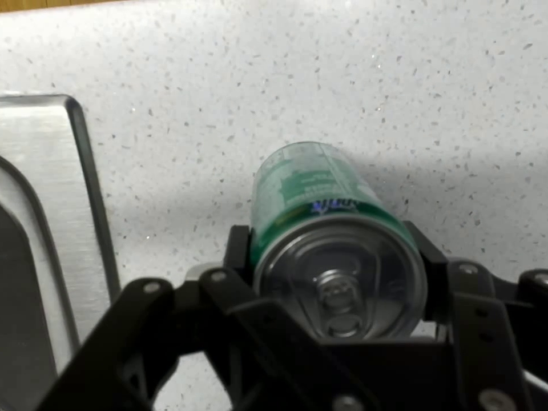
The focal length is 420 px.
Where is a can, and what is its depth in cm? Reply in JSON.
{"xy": [335, 256], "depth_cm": 13.1}
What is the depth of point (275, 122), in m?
0.229
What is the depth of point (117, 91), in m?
0.225
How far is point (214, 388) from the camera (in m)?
0.271
